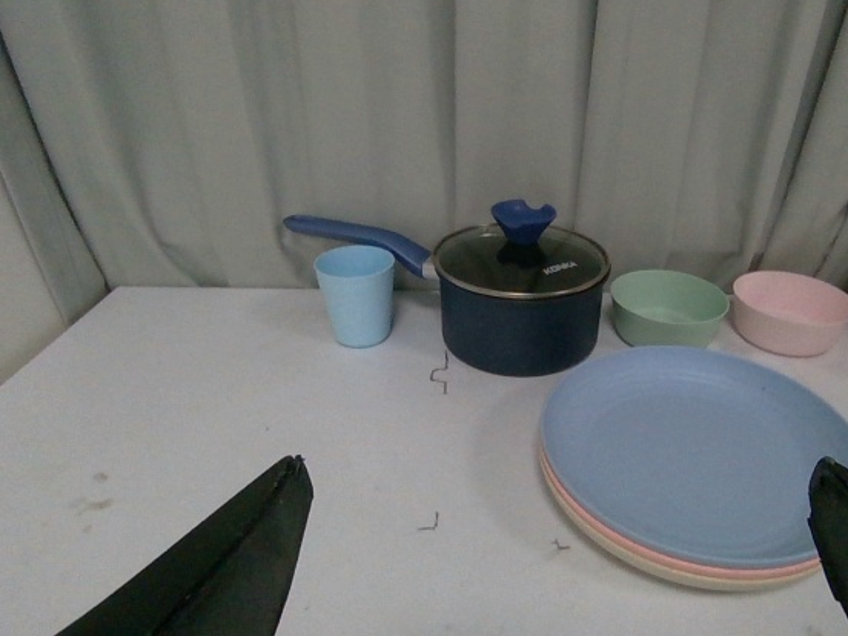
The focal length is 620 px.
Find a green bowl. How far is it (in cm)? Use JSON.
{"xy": [664, 308], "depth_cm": 67.8}
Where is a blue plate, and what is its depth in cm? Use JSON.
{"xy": [692, 447], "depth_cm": 47.4}
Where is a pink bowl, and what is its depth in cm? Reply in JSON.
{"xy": [821, 308], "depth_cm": 65.5}
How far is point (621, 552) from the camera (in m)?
0.377
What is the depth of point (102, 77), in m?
0.562
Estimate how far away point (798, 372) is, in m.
0.595
